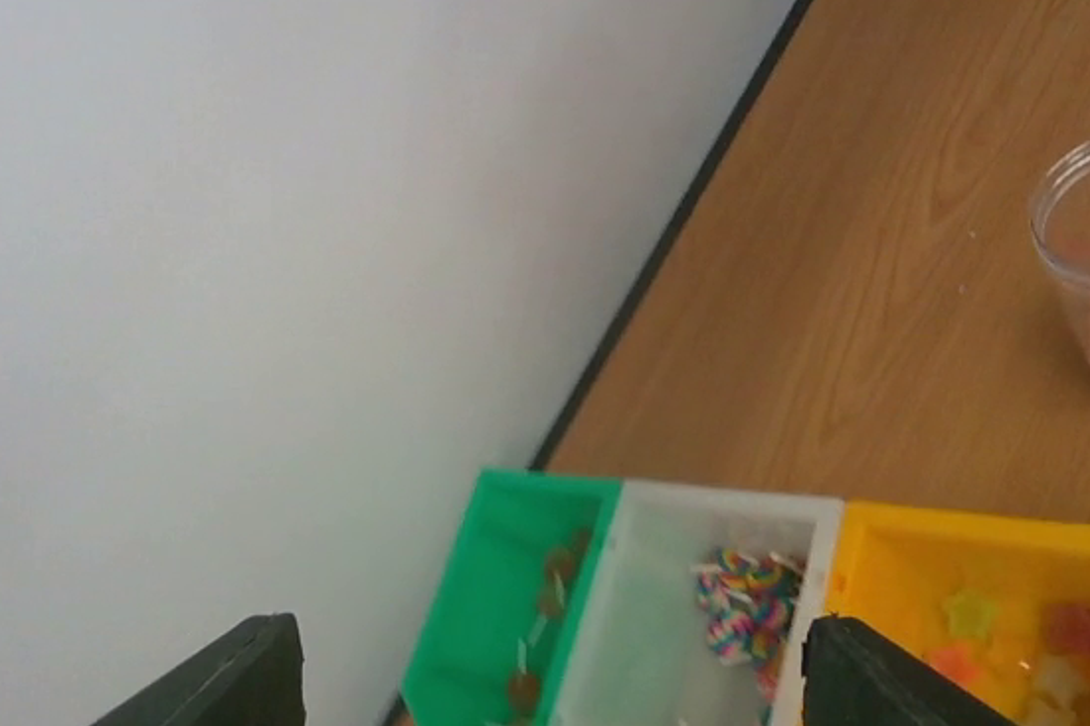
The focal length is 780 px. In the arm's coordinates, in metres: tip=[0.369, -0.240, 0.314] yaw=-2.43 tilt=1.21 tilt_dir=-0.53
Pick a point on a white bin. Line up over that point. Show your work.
White bin: at (641, 673)
Where the gripper would land: below the picture
Error right in the picture: about -0.166 m
Error up in the picture: about 0.094 m
Picture right, in the arm's axes = (cos(yaw), sin(yaw)) = (cos(-2.43), sin(-2.43)) = (-0.757, -0.653)
Picture up, in the arm's axes = (-sin(yaw), cos(yaw)) = (0.653, -0.757)
Move = error right * picture right + error up * picture up = -0.166 * (-0.757, -0.653) + 0.094 * (0.653, -0.757) = (0.187, 0.037) m
New position = tip + move = (0.369, -0.240) + (0.187, 0.037) = (0.556, -0.203) m
Distance to move = sqrt(0.187^2 + 0.037^2) = 0.191 m
Lined up before the move (within 0.02 m)? 0.191 >= 0.02, so no
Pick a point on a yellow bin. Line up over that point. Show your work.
Yellow bin: at (905, 558)
Where the gripper would land: below the picture
Error right in the picture: about -0.019 m
Error up in the picture: about 0.109 m
Picture right, in the arm's axes = (cos(yaw), sin(yaw)) = (cos(-2.43), sin(-2.43)) = (-0.757, -0.653)
Picture up, in the arm's axes = (-sin(yaw), cos(yaw)) = (0.653, -0.757)
Move = error right * picture right + error up * picture up = -0.019 * (-0.757, -0.653) + 0.109 * (0.653, -0.757) = (0.086, -0.070) m
New position = tip + move = (0.369, -0.240) + (0.086, -0.070) = (0.455, -0.310) m
Distance to move = sqrt(0.086^2 + (-0.070)^2) = 0.111 m
Lined up before the move (within 0.02 m)? 0.111 >= 0.02, so no
